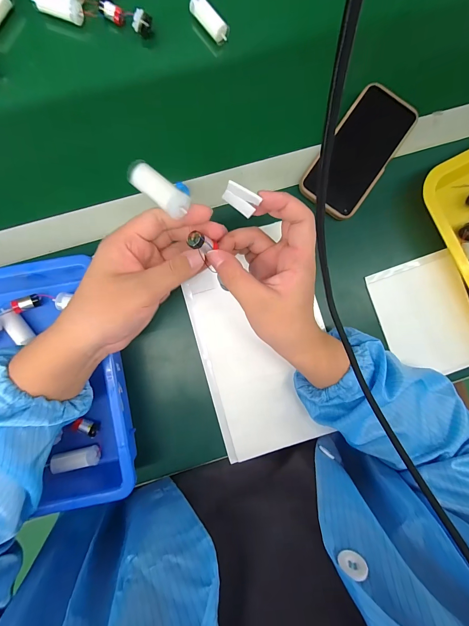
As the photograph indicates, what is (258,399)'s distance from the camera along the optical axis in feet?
1.177

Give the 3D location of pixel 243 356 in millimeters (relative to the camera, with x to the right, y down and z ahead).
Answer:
(11, 54, 359)

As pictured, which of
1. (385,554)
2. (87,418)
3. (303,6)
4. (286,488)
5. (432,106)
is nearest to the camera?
(385,554)

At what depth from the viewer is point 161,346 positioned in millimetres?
356

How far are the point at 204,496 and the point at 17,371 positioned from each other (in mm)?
212

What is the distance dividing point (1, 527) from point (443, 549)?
33.8 centimetres

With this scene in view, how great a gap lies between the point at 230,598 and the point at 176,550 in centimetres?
6.1

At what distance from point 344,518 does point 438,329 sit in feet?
0.920

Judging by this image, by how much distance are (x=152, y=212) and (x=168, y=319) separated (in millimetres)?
147

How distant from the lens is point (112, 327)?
225 mm

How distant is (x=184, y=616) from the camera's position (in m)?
0.195

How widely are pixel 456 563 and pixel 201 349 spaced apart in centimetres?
27.6

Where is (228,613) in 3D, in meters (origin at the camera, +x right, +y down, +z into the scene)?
(-0.004, 0.190, 0.186)

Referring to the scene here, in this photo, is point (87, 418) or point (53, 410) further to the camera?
point (87, 418)

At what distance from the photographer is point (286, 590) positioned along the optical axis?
0.197m

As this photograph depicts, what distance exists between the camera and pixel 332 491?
0.887ft

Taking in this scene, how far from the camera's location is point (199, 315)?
0.352 meters

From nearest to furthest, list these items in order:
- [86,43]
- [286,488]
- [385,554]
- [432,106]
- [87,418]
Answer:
1. [385,554]
2. [286,488]
3. [87,418]
4. [86,43]
5. [432,106]

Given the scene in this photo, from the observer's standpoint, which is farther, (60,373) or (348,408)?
(348,408)

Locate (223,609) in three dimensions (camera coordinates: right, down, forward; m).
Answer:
(-0.007, 0.190, 0.188)

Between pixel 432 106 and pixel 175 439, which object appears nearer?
pixel 175 439

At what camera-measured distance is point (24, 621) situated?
0.211 metres

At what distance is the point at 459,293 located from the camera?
37.4cm
